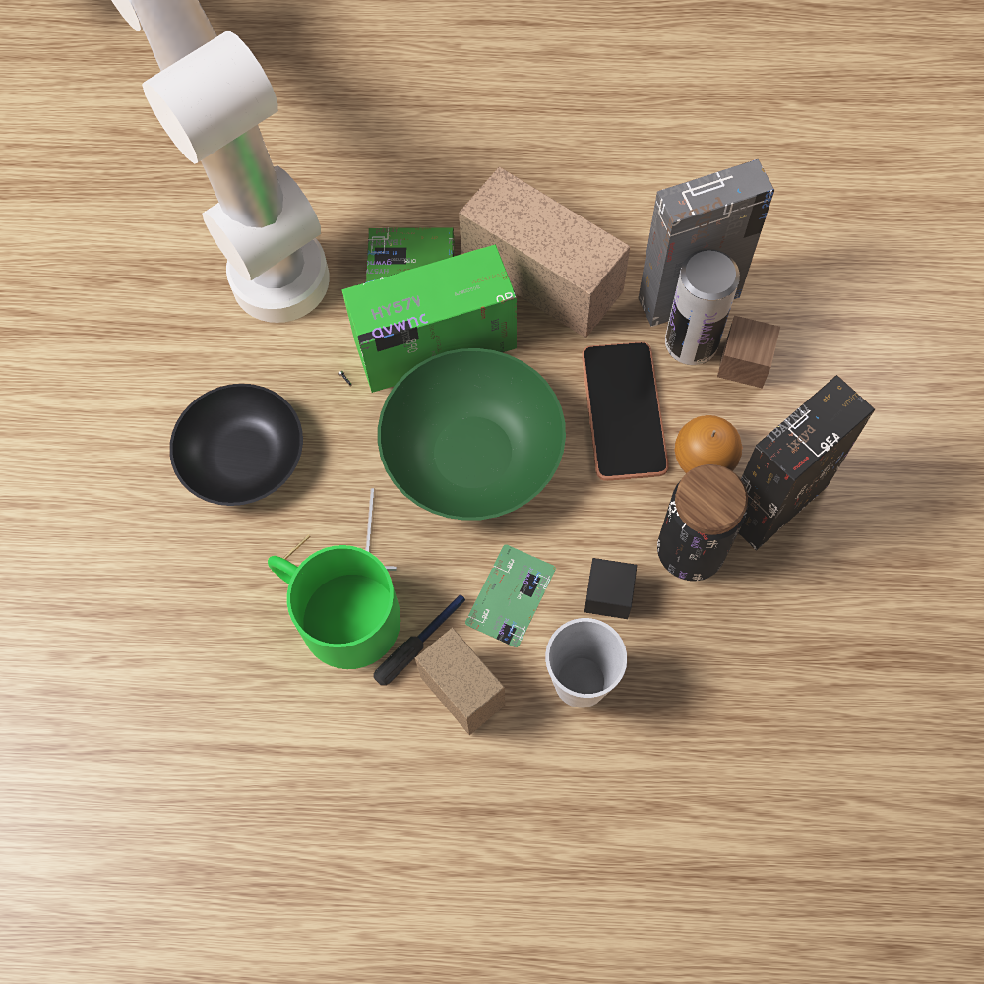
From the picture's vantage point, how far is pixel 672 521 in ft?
3.499

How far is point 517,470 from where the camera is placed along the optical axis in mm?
1196

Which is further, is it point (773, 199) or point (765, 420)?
point (773, 199)

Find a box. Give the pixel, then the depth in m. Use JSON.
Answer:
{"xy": [703, 224], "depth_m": 1.107}

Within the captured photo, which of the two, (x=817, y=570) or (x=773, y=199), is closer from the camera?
(x=817, y=570)

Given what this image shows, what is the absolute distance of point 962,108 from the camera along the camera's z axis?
1.349 m

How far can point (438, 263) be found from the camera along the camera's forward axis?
3.844ft

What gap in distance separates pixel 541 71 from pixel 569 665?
66.6 cm

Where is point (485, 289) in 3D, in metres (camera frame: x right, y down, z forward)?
(-0.006, -0.187, 1.160)

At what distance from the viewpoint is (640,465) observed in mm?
1193

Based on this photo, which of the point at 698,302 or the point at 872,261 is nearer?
the point at 698,302

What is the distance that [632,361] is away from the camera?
1234 mm

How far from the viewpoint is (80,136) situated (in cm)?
135.4

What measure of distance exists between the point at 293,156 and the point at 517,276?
29.5cm

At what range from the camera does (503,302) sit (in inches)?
45.59

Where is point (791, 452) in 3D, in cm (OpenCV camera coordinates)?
(24.3, -3.2, 101.7)

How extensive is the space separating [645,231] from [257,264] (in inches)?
15.89

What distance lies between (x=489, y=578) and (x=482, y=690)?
0.142m
